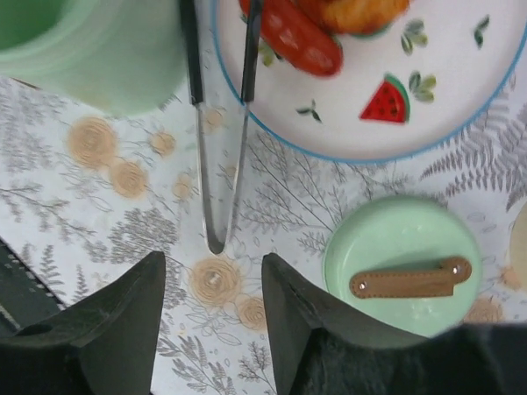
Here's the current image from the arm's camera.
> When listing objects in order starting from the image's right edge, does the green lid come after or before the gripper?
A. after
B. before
B
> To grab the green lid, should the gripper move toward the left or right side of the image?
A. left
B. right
B
